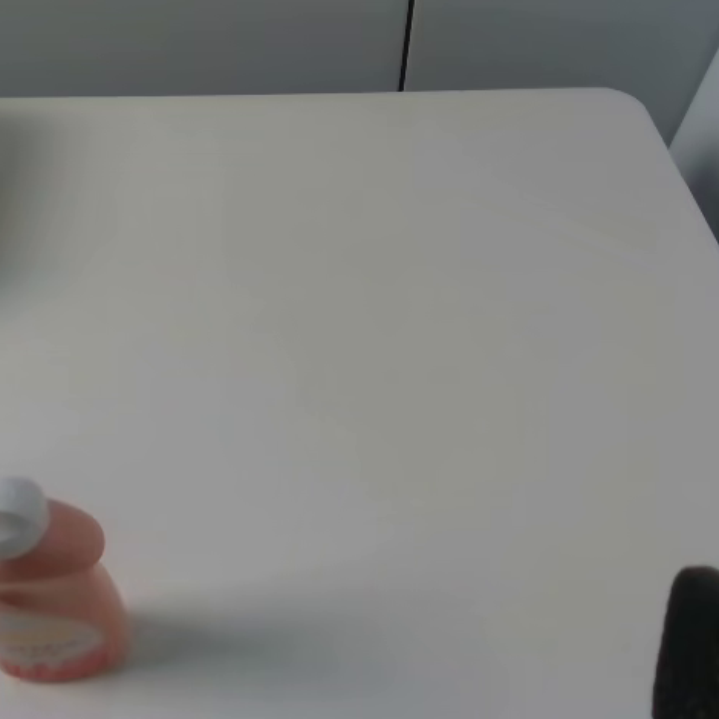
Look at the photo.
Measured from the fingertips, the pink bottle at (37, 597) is 23 centimetres away.
